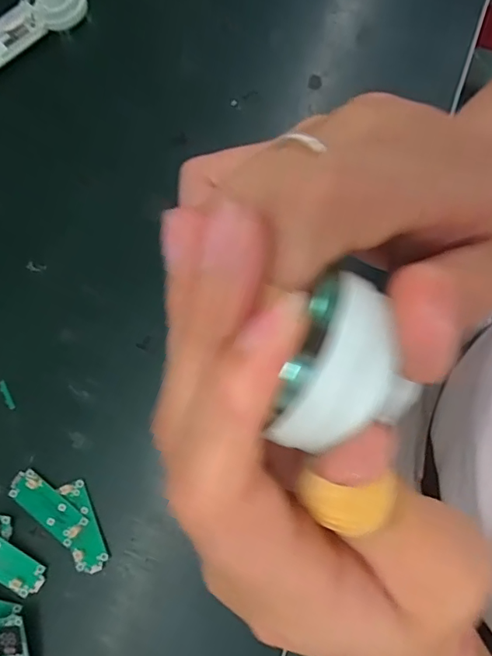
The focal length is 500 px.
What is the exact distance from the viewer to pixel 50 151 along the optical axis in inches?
13.87

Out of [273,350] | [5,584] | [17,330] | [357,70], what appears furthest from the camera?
[357,70]

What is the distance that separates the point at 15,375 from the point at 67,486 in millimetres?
76

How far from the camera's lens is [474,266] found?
12.4cm

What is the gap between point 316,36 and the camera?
0.355 meters

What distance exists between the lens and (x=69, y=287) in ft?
1.056

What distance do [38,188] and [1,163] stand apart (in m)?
0.030

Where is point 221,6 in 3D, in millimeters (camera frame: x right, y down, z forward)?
(-18, -224, 359)

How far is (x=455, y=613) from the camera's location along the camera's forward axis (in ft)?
0.343

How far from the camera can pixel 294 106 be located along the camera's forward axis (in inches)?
13.61

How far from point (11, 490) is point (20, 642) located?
3.16 inches

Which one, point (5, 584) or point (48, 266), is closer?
point (5, 584)

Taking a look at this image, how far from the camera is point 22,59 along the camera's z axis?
353 millimetres

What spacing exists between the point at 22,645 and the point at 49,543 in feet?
0.170

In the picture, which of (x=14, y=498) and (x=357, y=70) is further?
(x=357, y=70)

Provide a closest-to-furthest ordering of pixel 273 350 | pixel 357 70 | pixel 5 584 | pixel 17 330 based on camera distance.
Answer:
1. pixel 273 350
2. pixel 5 584
3. pixel 17 330
4. pixel 357 70

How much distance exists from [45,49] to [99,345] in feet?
0.722

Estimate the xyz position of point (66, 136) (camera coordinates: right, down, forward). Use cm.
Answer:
(-12.7, -13.4, 35.7)

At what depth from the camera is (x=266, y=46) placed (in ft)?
1.161

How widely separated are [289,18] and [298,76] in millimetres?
46

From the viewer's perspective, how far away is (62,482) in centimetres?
28.9

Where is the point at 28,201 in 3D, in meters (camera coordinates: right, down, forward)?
(-0.148, -0.085, 0.341)

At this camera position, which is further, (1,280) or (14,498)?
(1,280)
